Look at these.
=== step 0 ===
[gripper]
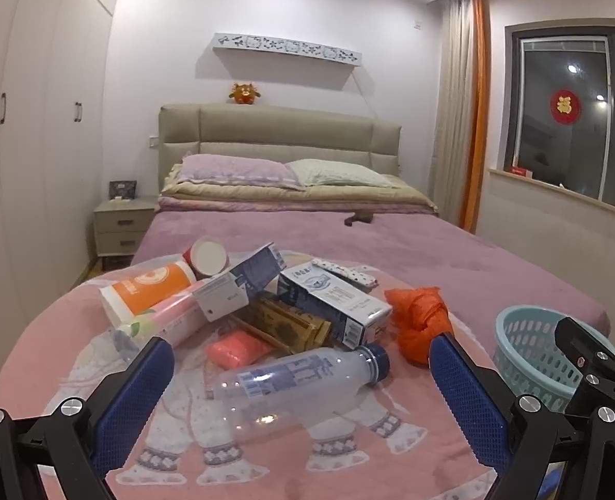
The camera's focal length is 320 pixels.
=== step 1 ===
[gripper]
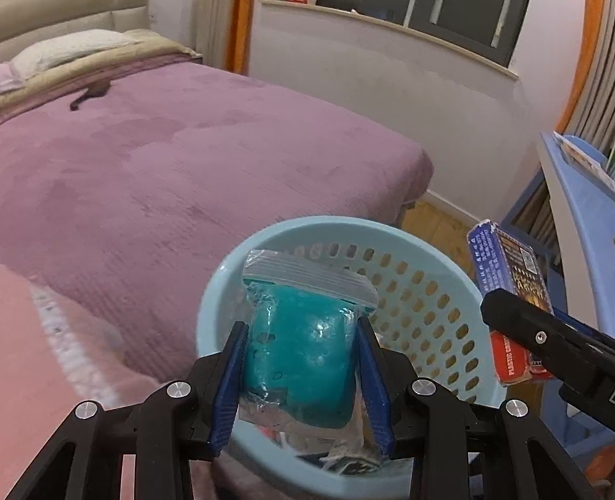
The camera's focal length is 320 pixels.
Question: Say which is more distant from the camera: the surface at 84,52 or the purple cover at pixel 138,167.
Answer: surface at 84,52

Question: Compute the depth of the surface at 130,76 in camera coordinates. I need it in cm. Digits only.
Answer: 118

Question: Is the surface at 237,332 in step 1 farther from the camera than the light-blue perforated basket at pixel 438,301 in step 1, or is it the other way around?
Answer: light-blue perforated basket at pixel 438,301 in step 1

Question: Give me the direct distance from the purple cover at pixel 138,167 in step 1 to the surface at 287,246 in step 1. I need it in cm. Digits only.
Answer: 52

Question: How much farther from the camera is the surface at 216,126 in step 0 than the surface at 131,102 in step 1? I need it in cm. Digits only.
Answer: 112

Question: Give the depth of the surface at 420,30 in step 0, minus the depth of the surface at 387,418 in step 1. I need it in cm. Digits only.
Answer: 231

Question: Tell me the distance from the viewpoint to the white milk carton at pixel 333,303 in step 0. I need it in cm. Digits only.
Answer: 34

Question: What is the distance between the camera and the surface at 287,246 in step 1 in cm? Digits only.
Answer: 30

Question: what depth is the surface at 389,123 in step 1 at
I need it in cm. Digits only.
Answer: 169

